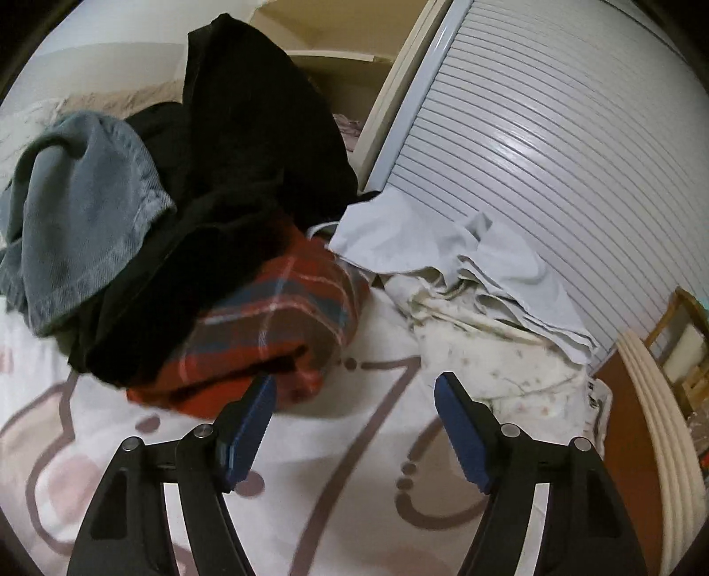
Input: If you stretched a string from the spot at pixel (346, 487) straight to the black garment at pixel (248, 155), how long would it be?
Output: About 29.1 cm.
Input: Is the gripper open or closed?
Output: Open
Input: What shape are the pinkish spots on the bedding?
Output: The spots are roughly round.
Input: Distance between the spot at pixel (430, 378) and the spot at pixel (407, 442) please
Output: About 6.9 cm.
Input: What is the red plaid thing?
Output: A piece of folded cloth
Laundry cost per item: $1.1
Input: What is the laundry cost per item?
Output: $1.1
